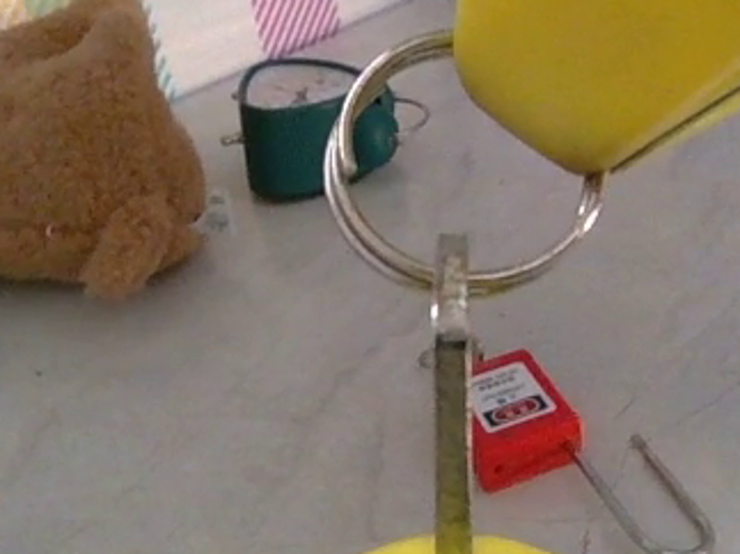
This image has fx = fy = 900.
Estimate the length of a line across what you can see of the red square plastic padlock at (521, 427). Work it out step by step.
True size ≈ 4.7 cm
Opposite edges: (498, 357), (537, 474)
Size in pixels = sqrt((537 - 498)^2 + (474 - 357)^2) = 123 px
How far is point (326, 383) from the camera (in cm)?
37.3
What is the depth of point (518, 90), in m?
0.07
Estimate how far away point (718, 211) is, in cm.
46.1
